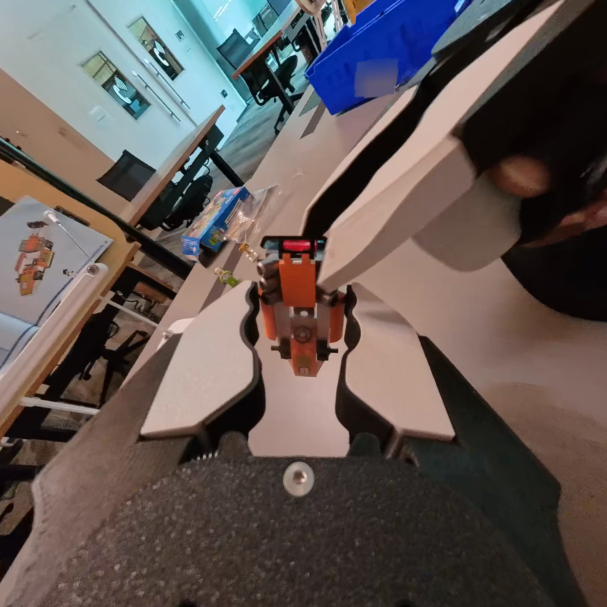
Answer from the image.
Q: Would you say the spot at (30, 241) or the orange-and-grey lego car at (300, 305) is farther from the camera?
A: spot at (30, 241)
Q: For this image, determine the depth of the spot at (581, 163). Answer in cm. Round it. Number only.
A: 7
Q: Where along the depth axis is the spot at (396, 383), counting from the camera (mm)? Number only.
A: 74
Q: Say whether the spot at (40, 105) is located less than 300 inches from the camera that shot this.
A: yep
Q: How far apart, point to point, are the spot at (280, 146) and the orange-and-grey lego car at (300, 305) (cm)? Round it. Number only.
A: 78
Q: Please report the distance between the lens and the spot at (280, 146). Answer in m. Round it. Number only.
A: 0.74
